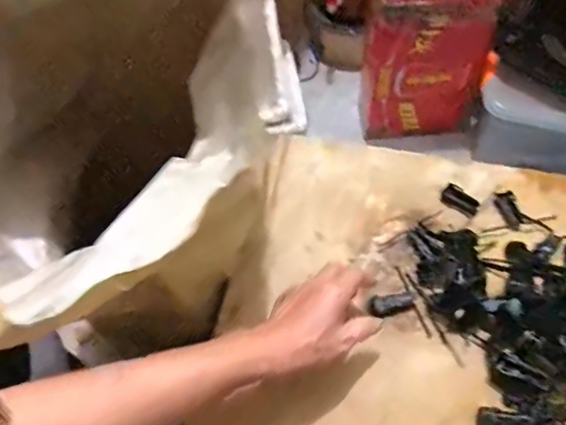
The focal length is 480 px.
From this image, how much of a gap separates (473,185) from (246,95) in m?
0.445

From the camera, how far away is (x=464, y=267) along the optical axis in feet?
1.709

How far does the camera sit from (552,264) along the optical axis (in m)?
0.515

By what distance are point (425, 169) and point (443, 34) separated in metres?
0.358

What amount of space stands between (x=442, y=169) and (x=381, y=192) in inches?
3.34

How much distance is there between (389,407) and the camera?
0.466m

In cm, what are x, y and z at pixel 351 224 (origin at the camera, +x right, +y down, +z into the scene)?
(8.2, 1.4, 57.1)

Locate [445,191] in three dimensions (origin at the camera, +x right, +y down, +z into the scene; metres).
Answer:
(0.197, -0.026, 0.578)

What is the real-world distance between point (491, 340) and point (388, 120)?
0.608 m

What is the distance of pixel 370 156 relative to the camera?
62.9cm

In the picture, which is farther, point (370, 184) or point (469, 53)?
point (469, 53)

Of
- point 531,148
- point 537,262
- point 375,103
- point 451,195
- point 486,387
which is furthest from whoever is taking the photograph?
point 375,103

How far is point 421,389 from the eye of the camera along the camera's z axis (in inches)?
18.60

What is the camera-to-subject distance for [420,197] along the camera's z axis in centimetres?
58.6

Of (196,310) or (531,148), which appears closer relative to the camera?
(196,310)

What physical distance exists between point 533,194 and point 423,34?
39.7cm

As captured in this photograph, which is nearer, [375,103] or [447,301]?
[447,301]

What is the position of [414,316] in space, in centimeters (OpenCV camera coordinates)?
(13.9, 11.0, 50.4)

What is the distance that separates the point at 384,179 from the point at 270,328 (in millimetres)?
282

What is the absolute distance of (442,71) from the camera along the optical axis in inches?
35.74

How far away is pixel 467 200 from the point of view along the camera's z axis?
1.871ft

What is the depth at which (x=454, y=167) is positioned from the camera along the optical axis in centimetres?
59.8

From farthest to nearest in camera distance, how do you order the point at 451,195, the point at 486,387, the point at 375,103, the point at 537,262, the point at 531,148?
the point at 375,103
the point at 531,148
the point at 451,195
the point at 537,262
the point at 486,387
